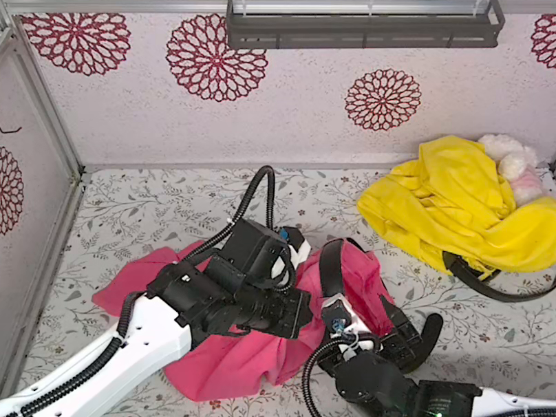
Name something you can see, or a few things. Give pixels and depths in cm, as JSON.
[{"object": "white pink plush toy", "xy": [515, 162], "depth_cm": 102.6}]
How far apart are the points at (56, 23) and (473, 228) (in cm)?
89.9
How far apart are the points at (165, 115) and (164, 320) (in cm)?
74.4
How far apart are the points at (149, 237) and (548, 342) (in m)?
0.819
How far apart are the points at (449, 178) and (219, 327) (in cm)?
64.1
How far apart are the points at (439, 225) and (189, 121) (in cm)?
59.5
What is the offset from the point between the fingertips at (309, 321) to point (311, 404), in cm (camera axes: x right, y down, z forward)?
-0.2, 7.4, -13.6
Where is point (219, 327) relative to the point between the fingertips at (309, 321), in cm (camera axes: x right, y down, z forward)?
-10.4, -3.4, -20.4
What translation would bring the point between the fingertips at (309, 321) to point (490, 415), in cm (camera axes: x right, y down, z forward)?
18.2, 5.2, -22.8
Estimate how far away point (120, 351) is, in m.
0.473
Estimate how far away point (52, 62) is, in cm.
105.4
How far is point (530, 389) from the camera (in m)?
0.895
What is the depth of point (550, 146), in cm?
123.9
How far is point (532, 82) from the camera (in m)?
1.105
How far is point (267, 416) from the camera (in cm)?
86.3
